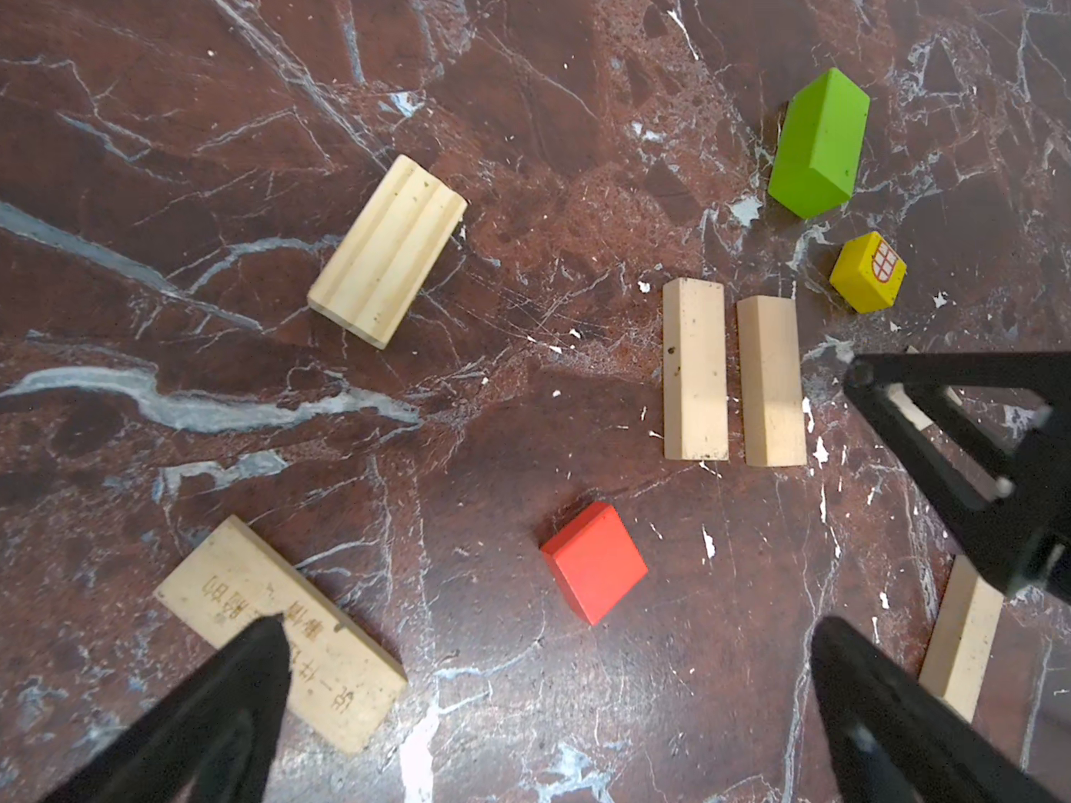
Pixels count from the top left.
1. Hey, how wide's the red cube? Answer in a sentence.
A gripper closing on the red cube needs an opening of about 1.3 in.
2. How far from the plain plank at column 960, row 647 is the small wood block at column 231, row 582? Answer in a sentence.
A string stretched from the small wood block at column 231, row 582 to the plain plank at column 960, row 647 would measure 13.4 in.
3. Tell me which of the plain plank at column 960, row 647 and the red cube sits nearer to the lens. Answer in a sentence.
Between the plain plank at column 960, row 647 and the red cube, the lens is nearest to the red cube.
